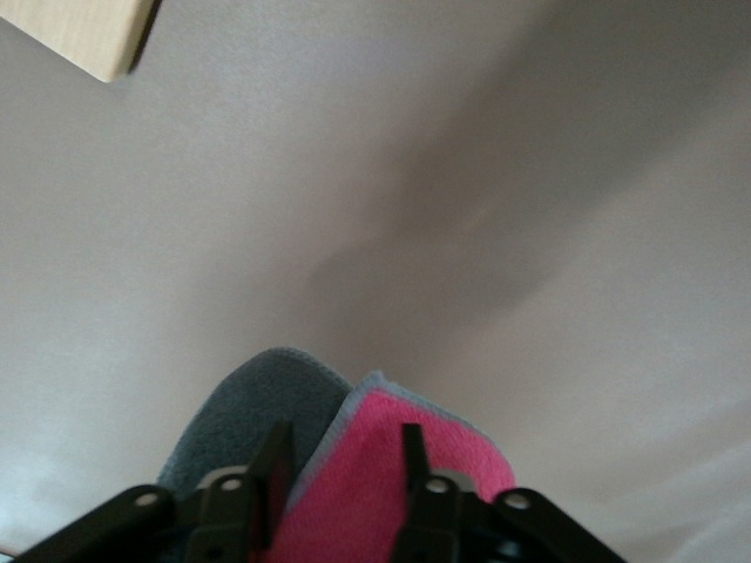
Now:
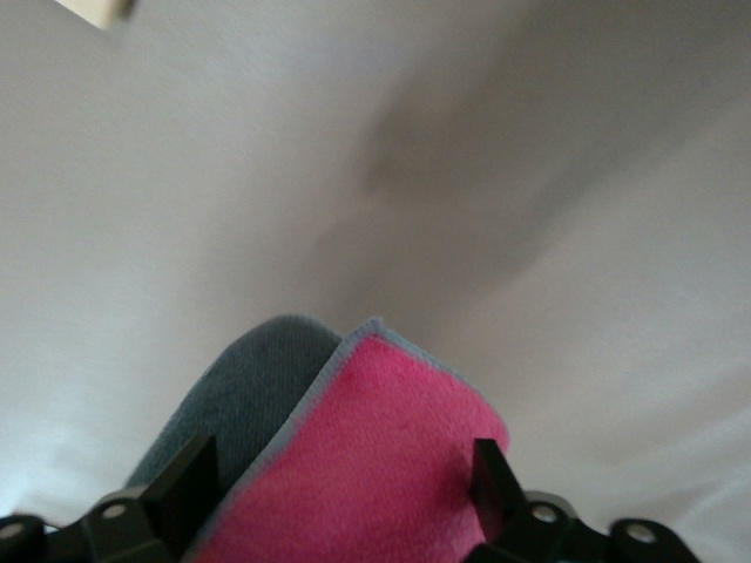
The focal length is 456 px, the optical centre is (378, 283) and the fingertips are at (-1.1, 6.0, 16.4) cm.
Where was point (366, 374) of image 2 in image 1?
[372, 430]
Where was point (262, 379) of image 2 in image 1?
[251, 417]
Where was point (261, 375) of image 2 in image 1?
[250, 414]
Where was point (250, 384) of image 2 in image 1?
[239, 422]
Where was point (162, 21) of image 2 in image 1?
[164, 74]
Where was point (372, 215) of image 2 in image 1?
[375, 242]
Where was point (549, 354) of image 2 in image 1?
[538, 391]
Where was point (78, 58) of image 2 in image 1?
[83, 108]
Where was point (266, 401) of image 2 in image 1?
[255, 442]
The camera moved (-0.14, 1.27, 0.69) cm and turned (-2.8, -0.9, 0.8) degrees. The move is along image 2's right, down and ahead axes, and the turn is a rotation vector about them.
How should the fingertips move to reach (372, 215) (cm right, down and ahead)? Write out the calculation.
Same point in image 1: (375, 242)
Lens distortion: small
With the camera's turn undone = (375, 242) rotated by (2.8, 0.9, -0.8) degrees = (381, 219)
Parallax in x = 381 - 372 = 9 px, too small to triangulate
Estimated depth ≈ 28.9 cm
Right of the camera = (x - centre x) × depth / focal length = (372 - 378) × 28.9 / 456 = -0.4 cm
Down from the camera = (y - centre y) × depth / focal length = (215 - 283) × 28.9 / 456 = -4.3 cm
From the fingertips = (right, down, depth) - fingertips = (-0.4, -4.3, 28.9) - (-1.1, 6.0, 16.4) = (0.7, -10.3, 12.5) cm
Between the fingers? no
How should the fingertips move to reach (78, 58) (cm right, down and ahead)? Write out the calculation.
Same point in image 1: (83, 108)
Lens distortion: small
With the camera's turn undone = (83, 108) rotated by (2.8, 0.9, -0.8) degrees = (85, 88)
Parallax in y = 88 - 58 = 30 px
Pixels from centre = 88 - 283 = -195 px
Depth = (focal length × move down - pixels from centre × move ahead) / parallax = (456 × 1.27 - (-195) × 0.69) / 30 = (579.12 - (-134.55)) / 30 = 713.67 / 30 = 23.8 cm
Right of the camera ≈ -15.9 cm
Down from the camera ≈ -11.9 cm
From the fingertips = (right, down, depth) - fingertips = (-15.9, -11.9, 23.8) - (-1.1, 6.0, 16.4) = (-14.8, -17.9, 7.4) cm
Between the fingers? no
